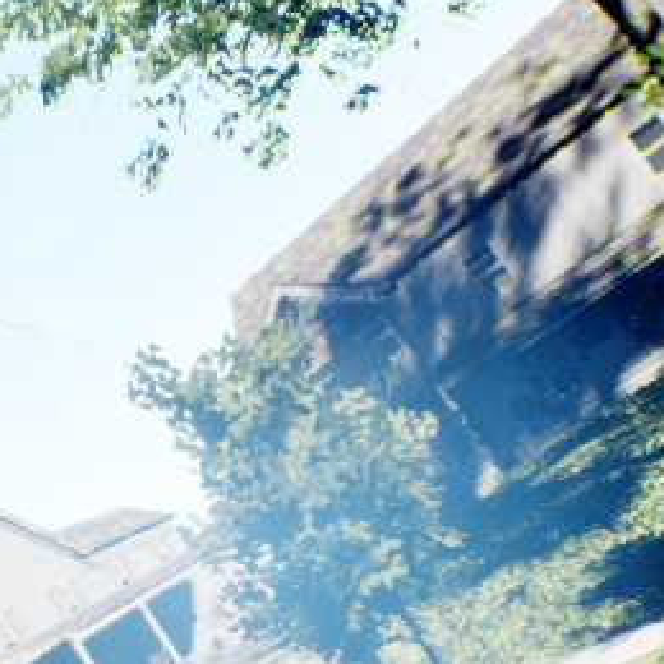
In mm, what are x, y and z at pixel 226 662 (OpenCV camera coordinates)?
(-3637, 11835, 27779)

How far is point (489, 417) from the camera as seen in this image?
26.6 m

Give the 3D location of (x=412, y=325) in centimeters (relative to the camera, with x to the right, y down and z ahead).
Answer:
(232, 1, 2730)

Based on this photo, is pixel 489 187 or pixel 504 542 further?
pixel 489 187

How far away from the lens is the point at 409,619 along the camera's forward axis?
9985mm

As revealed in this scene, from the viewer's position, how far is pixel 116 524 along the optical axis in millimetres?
44188

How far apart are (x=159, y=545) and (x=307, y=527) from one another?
40.7m

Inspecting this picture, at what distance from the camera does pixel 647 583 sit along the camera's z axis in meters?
12.8

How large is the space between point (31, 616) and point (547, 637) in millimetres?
26080

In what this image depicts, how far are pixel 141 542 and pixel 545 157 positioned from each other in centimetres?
2842

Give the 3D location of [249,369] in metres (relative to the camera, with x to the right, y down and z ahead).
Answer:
(-1.12, 0.51, 11.10)

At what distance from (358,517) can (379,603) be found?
1233 millimetres

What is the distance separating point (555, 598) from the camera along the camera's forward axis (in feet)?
46.8

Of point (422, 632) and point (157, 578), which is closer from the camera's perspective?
point (422, 632)

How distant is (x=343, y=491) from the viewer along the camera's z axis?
9.82 metres

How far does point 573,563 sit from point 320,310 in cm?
1339

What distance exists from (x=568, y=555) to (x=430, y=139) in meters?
19.0

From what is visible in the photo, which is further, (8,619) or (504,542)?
(8,619)

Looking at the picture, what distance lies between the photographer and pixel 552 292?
25924 mm

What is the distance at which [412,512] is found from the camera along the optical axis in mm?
9967

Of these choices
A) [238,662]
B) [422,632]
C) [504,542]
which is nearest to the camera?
[422,632]

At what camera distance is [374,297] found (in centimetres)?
2723

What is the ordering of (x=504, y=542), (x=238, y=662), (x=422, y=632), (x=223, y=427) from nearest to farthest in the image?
1. (x=422, y=632)
2. (x=223, y=427)
3. (x=504, y=542)
4. (x=238, y=662)
